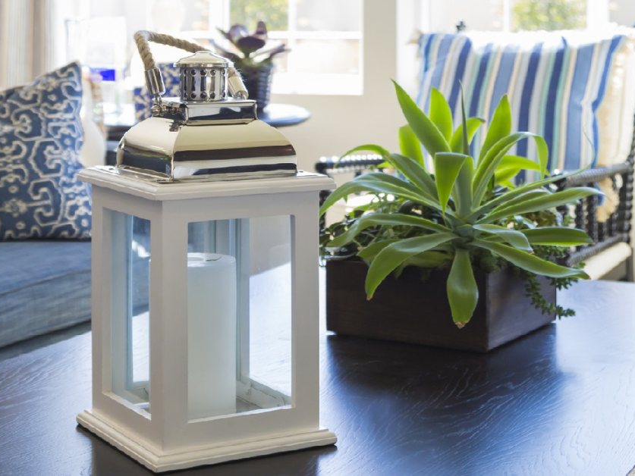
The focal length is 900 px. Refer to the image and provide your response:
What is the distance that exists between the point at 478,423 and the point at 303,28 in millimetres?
3129

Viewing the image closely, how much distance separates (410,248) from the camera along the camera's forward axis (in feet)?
3.20

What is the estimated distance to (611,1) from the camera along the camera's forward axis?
129 inches

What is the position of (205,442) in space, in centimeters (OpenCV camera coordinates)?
(-9, 17, 73)

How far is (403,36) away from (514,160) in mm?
2458

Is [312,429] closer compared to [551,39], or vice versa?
[312,429]

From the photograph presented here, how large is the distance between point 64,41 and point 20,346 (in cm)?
252

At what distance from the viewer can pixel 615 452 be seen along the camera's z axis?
763 millimetres

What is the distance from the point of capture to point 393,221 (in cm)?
106

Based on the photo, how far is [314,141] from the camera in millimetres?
3656

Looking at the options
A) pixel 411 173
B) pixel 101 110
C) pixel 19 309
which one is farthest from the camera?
pixel 101 110

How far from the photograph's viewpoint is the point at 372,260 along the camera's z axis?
1045mm

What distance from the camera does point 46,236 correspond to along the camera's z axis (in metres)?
2.11

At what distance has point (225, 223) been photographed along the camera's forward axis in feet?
2.38

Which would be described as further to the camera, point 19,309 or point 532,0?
point 532,0

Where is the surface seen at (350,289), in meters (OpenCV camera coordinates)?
(0.04, 0.07, 1.14)

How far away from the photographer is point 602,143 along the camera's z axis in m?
2.72

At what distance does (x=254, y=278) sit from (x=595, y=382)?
42cm

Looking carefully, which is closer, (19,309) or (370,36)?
(19,309)

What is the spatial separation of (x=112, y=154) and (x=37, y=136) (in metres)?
0.31

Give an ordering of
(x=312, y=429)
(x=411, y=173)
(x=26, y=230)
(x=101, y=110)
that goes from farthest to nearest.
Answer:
(x=101, y=110)
(x=26, y=230)
(x=411, y=173)
(x=312, y=429)

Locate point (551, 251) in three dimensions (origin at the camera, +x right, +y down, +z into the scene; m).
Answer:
(0.29, 0.02, 1.11)

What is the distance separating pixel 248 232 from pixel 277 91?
123 inches
